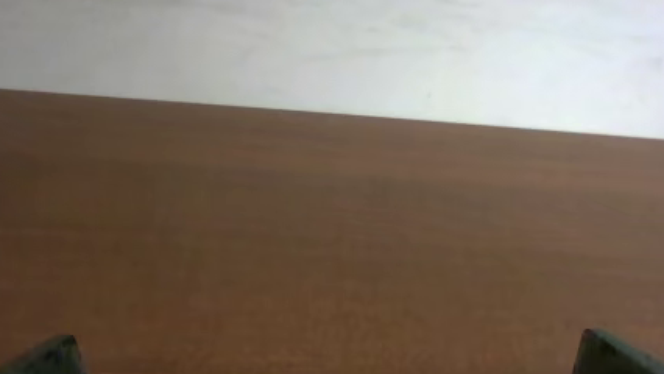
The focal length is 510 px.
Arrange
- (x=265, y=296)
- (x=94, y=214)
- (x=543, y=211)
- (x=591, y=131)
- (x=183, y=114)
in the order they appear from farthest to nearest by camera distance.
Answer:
(x=591, y=131) → (x=183, y=114) → (x=543, y=211) → (x=94, y=214) → (x=265, y=296)

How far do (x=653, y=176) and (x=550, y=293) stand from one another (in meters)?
0.279

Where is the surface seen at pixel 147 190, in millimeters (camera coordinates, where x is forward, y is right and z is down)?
(443, -162, 3)

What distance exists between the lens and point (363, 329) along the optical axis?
327mm

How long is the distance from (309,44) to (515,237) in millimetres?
314

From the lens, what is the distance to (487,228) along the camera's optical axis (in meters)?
0.439

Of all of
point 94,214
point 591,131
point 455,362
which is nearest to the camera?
point 455,362

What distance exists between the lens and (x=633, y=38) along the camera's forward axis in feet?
1.901

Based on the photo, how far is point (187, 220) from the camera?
1.344 feet

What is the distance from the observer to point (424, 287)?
366mm

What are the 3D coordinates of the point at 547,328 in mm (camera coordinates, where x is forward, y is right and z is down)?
(342, 146, 96)

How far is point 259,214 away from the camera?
42.7 centimetres

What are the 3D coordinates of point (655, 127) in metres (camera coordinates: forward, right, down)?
(0.641, 0.415, -0.077)

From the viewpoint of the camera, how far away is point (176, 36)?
575mm

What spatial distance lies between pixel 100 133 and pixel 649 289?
0.524m

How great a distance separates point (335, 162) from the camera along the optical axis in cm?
51.5

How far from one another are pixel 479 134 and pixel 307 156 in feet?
0.731

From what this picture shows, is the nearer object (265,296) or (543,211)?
(265,296)

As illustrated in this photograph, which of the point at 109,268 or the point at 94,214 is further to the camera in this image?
the point at 94,214

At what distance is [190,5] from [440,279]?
15.82 inches

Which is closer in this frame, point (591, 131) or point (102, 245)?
point (102, 245)

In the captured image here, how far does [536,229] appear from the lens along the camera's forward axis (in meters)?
0.443

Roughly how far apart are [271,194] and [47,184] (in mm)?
194
